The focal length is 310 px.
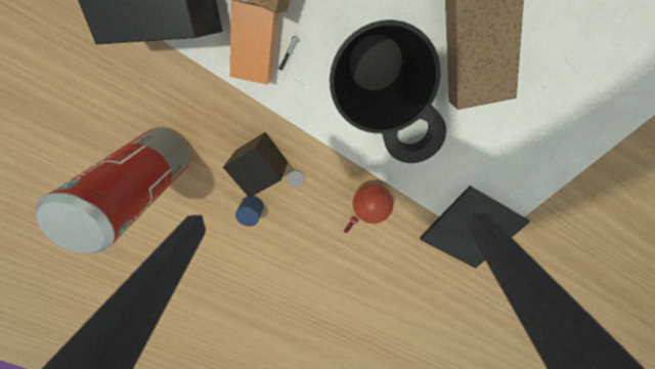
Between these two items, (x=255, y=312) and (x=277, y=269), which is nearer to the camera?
(x=277, y=269)

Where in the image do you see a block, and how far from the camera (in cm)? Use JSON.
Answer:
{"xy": [252, 42], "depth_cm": 25.0}

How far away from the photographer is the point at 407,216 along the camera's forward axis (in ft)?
1.165

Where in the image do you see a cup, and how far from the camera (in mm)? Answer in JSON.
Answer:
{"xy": [385, 76], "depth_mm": 274}

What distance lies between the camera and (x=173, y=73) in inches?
11.31

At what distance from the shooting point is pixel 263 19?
0.793 ft

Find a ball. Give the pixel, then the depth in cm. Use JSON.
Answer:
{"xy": [373, 203], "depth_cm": 30.1}

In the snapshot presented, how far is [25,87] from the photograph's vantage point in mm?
302

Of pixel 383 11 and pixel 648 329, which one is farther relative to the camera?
pixel 648 329

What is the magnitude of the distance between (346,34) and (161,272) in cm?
24.2

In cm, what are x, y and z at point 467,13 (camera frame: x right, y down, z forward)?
(10.2, -12.5, 22.5)

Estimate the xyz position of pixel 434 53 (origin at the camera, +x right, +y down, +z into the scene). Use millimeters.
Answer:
(68, -83, 196)

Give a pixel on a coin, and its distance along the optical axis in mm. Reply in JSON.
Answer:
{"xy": [295, 178], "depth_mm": 335}

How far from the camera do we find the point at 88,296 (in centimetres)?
46.1

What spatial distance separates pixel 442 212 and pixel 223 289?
1.032 feet

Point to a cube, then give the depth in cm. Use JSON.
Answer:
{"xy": [256, 165], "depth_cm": 28.6}

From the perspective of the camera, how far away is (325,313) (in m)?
0.450

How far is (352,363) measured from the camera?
0.511m

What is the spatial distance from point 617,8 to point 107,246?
431 mm

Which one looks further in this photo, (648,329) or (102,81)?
(648,329)

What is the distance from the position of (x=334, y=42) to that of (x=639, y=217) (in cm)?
38.1

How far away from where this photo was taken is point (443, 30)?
10.11 inches

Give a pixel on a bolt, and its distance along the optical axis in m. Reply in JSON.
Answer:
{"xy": [289, 51], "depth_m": 0.267}
